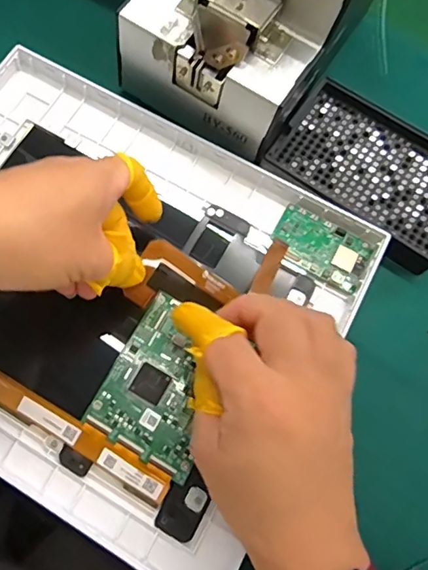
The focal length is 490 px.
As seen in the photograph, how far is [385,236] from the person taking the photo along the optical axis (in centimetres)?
34.8

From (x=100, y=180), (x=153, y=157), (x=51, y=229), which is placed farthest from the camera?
(x=153, y=157)

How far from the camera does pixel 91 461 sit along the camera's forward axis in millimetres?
285

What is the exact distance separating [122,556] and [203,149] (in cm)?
26.6

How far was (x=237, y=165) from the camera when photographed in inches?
13.85

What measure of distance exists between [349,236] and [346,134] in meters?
0.085

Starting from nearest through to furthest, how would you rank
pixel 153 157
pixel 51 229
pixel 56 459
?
pixel 51 229 → pixel 56 459 → pixel 153 157

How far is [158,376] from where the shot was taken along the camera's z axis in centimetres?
30.1

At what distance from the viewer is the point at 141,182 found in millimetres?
285

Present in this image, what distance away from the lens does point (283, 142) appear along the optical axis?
1.224 feet

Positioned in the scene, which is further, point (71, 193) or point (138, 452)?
point (138, 452)

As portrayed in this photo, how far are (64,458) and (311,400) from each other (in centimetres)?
14.8

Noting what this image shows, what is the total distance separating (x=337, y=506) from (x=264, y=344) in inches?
3.27

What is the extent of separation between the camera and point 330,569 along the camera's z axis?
0.243 m

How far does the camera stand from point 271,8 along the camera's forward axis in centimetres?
29.2

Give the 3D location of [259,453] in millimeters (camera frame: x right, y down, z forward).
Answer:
(19, 75, 232)

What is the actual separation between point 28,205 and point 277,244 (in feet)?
0.608

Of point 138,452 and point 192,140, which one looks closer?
point 138,452

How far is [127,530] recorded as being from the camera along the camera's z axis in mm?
285

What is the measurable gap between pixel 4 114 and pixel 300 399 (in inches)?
11.23

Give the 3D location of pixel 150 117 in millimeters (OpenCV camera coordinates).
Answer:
(-48, -123, 351)

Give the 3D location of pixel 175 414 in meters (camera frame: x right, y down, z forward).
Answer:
(-0.025, 0.077, 0.298)

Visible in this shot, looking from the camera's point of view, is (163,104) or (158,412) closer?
(158,412)
